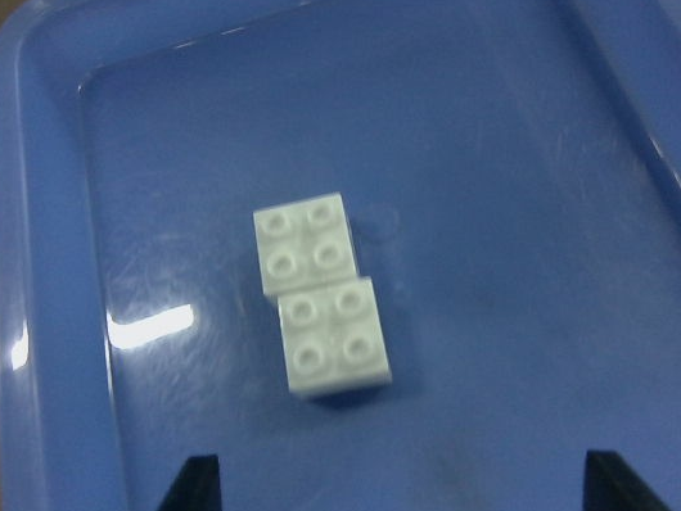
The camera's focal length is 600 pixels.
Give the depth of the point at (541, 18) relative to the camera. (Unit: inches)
around 10 in
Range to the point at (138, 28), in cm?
around 26 cm
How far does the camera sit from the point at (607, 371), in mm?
around 194 mm
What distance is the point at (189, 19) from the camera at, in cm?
around 26 cm
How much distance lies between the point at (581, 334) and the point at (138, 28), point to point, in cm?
around 22 cm
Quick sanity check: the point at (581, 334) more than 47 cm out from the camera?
no
